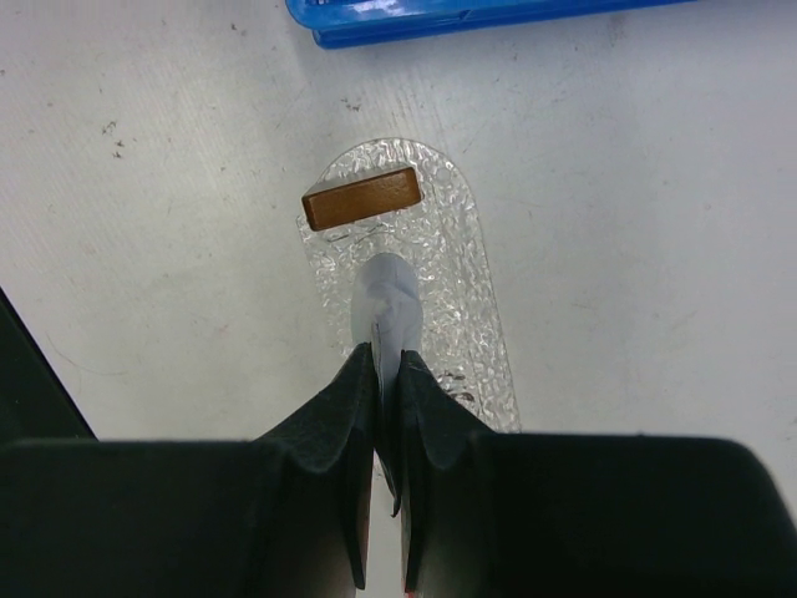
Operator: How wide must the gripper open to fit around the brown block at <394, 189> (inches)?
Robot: Around 0.7 inches, I'd say.
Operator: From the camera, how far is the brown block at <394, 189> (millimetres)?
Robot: 247 millimetres, roughly.
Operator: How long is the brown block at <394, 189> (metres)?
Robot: Probably 0.058 metres.
